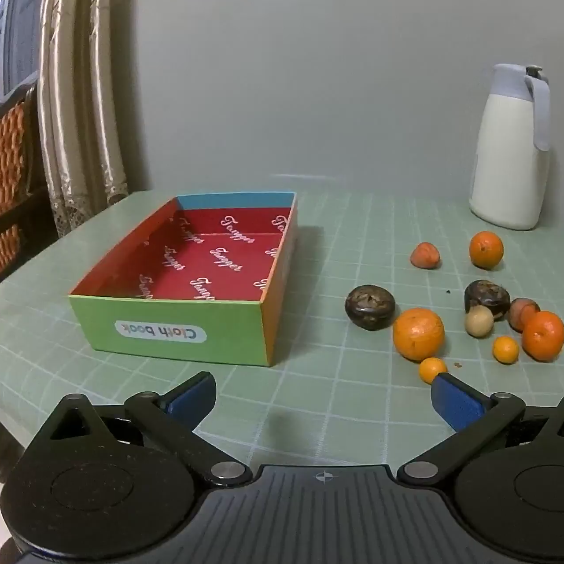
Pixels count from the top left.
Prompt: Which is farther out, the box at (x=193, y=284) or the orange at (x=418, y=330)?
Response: box

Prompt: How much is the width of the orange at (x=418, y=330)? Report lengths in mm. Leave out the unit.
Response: 38

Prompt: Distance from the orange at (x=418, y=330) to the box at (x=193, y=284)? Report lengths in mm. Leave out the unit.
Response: 227

